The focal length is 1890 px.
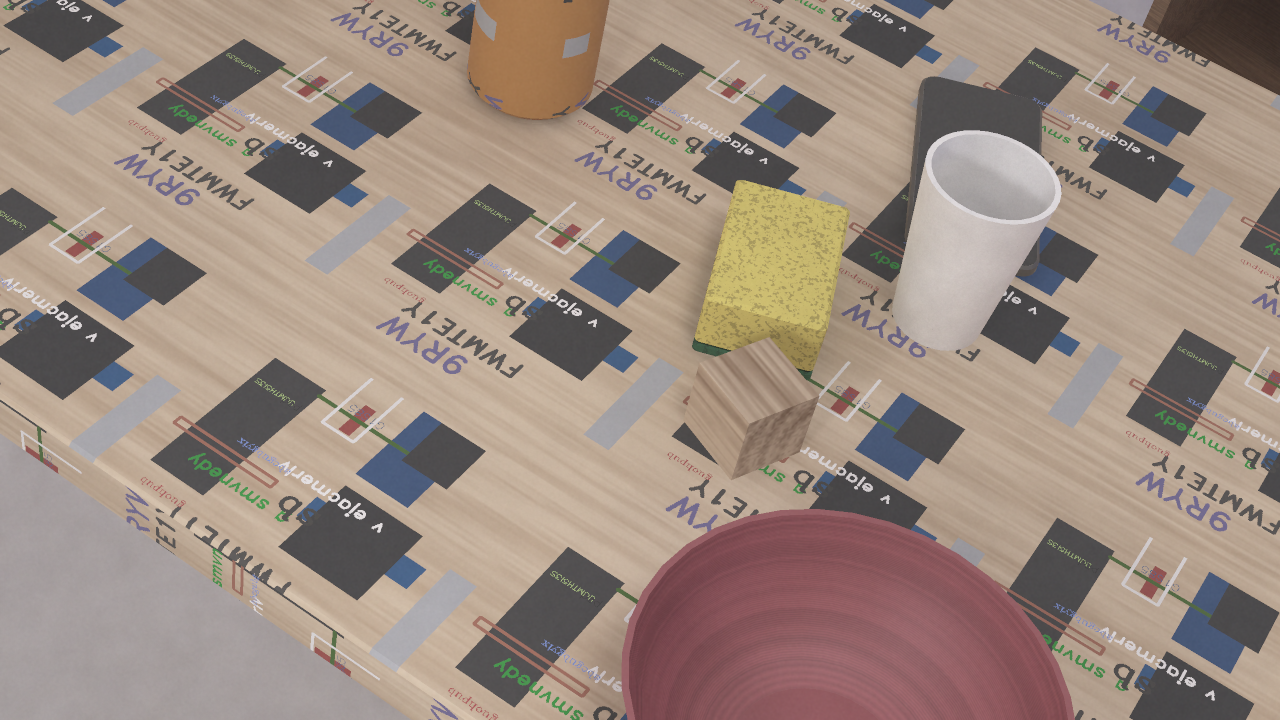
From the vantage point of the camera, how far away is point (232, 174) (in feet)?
3.237

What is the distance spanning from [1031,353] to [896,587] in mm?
219

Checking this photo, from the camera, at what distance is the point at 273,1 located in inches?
42.94

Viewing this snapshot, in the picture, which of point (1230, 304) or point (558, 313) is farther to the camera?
point (1230, 304)

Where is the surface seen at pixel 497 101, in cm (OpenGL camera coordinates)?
(-7.9, 14.3, -104.6)

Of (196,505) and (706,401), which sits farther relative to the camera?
(706,401)

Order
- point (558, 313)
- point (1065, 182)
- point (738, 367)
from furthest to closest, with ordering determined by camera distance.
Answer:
point (1065, 182)
point (558, 313)
point (738, 367)

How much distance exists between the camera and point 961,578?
81.4 centimetres

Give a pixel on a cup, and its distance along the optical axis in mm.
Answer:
(966,243), 923 mm

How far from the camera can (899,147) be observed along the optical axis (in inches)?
43.17

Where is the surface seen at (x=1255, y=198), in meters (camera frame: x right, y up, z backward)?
(0.365, 0.096, -1.121)

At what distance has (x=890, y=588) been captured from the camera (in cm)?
82.8

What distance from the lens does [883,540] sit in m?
0.822

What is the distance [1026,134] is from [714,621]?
0.433 meters

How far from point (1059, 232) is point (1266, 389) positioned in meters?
0.144

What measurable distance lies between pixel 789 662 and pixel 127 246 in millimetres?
388

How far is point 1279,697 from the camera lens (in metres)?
0.868

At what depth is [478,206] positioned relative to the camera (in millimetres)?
1002
